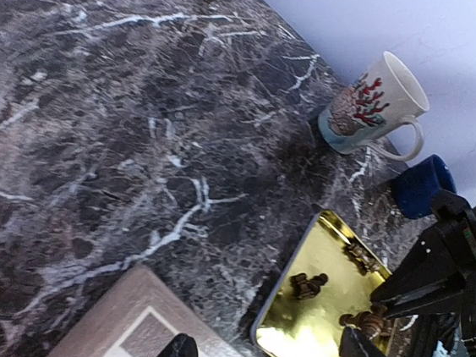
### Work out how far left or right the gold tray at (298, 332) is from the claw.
Seen from the wrist camera, the gold tray at (298, 332) is offset from the fingertips by 3.1cm to the right.

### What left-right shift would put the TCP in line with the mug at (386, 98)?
The lateral shift required before the jaws line up with the mug at (386, 98) is 14.1cm to the right.

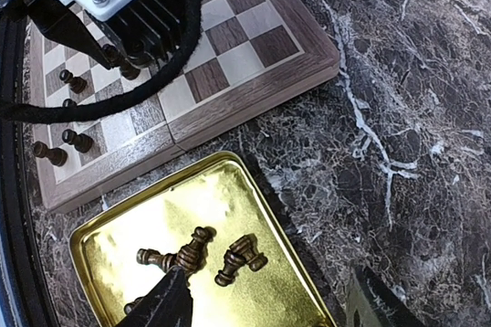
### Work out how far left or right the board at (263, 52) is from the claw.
Seen from the wrist camera, the board at (263, 52) is offset from the fingertips by 0.5cm to the left.

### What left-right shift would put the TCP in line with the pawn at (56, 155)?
The lateral shift required before the jaws line up with the pawn at (56, 155) is 18.4cm to the left.

